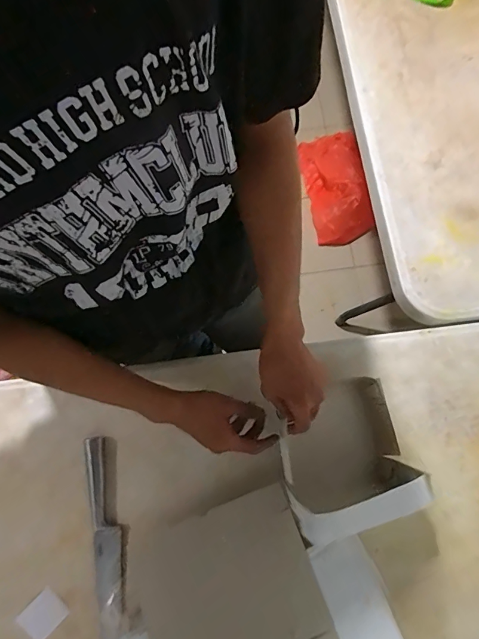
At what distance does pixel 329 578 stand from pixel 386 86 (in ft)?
2.79

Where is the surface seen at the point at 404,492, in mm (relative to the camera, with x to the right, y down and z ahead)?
(210, 221, 506)

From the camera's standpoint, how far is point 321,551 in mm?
562

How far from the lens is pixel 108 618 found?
0.55 metres

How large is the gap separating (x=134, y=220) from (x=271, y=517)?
0.52m

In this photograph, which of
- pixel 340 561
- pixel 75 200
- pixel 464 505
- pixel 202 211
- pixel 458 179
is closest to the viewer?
pixel 75 200

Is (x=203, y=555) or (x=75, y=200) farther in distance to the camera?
(x=203, y=555)

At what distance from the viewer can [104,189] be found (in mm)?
270

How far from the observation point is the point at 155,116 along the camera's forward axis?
0.24 m

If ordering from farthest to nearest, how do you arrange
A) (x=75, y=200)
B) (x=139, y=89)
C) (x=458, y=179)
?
(x=458, y=179), (x=75, y=200), (x=139, y=89)

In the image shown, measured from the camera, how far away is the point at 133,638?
1.753 ft

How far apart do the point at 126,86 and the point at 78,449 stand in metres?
0.56

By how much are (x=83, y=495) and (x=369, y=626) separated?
446 millimetres

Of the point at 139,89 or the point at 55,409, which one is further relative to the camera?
the point at 55,409

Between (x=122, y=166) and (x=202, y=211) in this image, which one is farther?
(x=202, y=211)

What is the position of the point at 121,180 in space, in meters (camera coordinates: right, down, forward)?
(-0.081, -0.095, 0.272)

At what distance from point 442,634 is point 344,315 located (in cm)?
95.5

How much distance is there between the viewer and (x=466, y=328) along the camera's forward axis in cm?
66.3

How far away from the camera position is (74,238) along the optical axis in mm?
281

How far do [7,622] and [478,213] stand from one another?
3.266 ft

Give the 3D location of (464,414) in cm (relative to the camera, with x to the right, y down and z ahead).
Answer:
(36.7, 15.4, 64.6)

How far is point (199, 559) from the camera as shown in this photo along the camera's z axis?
1.948 ft

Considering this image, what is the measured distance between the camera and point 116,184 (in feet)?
0.90
